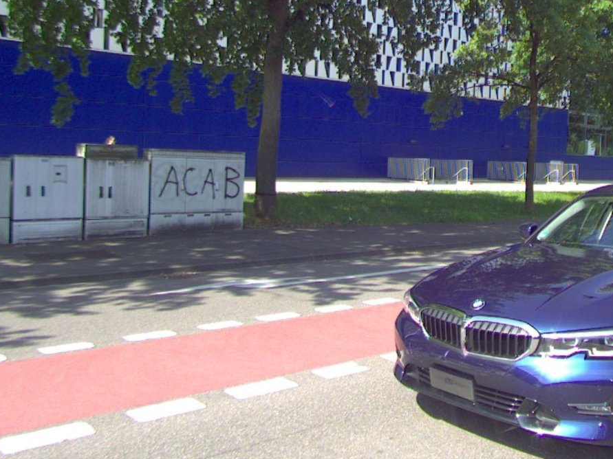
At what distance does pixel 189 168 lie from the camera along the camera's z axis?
45.6 ft

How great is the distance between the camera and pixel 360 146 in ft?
114

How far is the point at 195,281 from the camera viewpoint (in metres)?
9.64

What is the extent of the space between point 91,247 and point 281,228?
4.26 metres

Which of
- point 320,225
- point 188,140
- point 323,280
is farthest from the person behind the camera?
point 188,140

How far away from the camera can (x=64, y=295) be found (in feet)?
28.2

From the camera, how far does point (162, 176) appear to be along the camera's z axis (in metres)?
13.6

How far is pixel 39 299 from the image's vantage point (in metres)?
8.40

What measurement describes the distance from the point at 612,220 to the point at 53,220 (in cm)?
988

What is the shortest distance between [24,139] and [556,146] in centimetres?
3251

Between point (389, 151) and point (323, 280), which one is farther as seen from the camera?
point (389, 151)

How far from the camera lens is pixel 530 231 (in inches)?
207

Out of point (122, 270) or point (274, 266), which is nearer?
point (122, 270)

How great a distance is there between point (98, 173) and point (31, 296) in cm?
472

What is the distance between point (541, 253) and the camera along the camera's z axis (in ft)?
14.2

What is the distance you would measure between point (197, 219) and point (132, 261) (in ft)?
11.0

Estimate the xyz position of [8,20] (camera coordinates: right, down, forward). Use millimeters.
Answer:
(-6806, -4648, 16268)

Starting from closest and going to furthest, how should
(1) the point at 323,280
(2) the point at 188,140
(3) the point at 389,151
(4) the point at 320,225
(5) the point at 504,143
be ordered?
(1) the point at 323,280, (4) the point at 320,225, (2) the point at 188,140, (3) the point at 389,151, (5) the point at 504,143

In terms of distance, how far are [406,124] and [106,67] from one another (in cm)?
1601

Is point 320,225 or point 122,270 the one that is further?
point 320,225

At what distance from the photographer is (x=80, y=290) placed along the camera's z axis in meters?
8.99

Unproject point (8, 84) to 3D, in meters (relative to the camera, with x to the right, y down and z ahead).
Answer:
(-10.63, -5.06, 25.64)

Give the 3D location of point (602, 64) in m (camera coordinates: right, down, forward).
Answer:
(9.49, -5.07, 20.70)
